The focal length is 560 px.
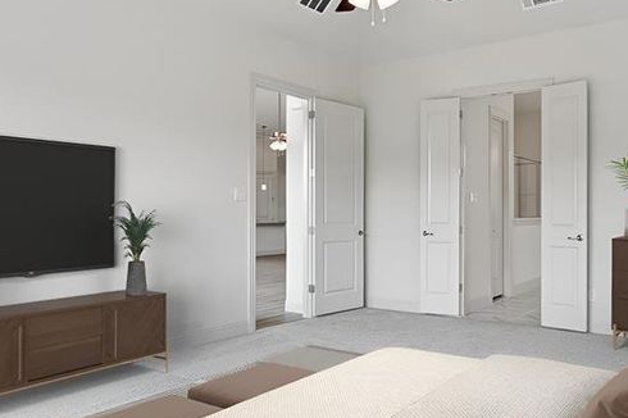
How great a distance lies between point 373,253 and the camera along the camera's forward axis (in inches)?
271

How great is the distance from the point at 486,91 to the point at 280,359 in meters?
3.64

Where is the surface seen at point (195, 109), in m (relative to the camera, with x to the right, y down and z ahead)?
(-1.02, -0.87, 5.20)

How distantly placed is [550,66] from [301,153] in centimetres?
283

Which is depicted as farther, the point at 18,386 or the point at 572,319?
the point at 572,319

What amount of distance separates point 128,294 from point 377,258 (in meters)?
3.33

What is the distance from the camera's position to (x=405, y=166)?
6680mm

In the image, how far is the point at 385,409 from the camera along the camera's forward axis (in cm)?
164

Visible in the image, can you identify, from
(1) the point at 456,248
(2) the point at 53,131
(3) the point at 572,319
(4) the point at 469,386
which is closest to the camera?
(4) the point at 469,386

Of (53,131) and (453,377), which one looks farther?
(53,131)

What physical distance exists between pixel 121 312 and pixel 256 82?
2.72 metres

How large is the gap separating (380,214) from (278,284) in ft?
8.96

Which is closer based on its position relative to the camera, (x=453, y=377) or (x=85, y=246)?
(x=453, y=377)

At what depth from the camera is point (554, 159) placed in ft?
17.8

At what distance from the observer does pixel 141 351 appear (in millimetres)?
4206

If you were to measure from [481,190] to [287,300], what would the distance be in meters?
2.79

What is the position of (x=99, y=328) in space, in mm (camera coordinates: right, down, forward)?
(-1428, 820, 3988)

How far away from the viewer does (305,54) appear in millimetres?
6337

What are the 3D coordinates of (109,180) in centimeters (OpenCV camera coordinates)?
(-154, -21, 455)

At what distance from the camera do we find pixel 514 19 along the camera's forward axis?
5501mm

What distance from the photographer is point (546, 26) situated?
18.0 feet

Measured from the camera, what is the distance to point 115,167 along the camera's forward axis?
4622 mm

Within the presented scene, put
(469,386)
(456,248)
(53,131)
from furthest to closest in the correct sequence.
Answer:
(456,248) > (53,131) > (469,386)
